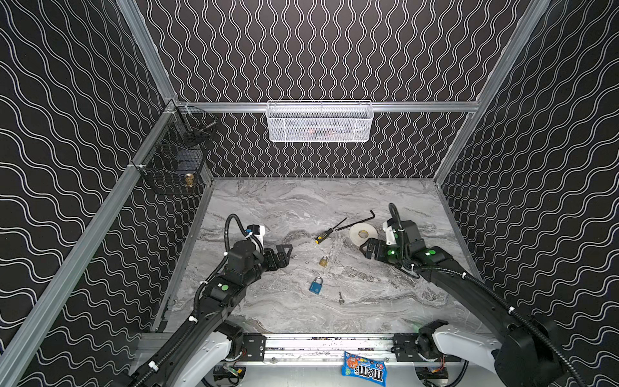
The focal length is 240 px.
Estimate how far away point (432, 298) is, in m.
0.86
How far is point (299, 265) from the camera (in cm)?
93.6
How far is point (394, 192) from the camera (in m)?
1.17
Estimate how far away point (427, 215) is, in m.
1.08
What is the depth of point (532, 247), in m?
0.71
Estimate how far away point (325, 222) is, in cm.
106.0
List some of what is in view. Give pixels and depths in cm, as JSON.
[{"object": "black hex key", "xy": [371, 212], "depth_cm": 109.7}]
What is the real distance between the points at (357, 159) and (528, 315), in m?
0.87
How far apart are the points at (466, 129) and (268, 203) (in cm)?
91.1
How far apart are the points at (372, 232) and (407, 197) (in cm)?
28.6
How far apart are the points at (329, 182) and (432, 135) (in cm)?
51.0
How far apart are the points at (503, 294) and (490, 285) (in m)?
0.06
